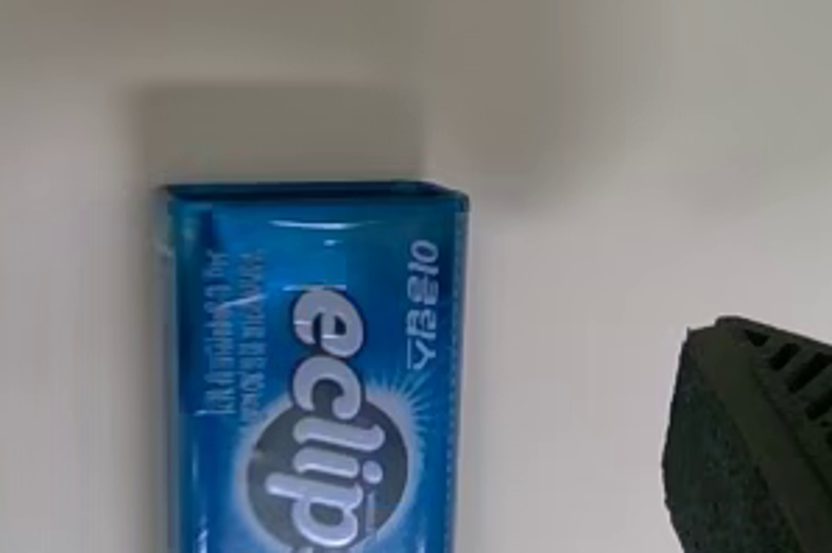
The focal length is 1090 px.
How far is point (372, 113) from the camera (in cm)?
14.5
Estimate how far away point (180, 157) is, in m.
0.140
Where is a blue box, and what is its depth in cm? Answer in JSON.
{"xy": [311, 294], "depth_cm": 12.8}
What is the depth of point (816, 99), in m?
0.161
